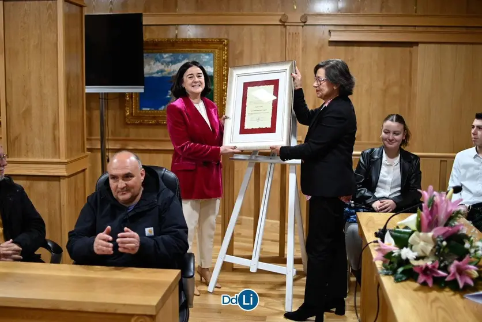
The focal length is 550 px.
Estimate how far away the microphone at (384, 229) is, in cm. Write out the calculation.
Edge pixels: (375, 236), (458, 185)
Actual size across the view ≈ 38.2 cm
Size in the image = sqrt((458 - 375)^2 + (236 - 185)^2) = 97 px
Depth = focal length * actual size / size in the image = 550 * 38.2 / 97 = 216.6 cm
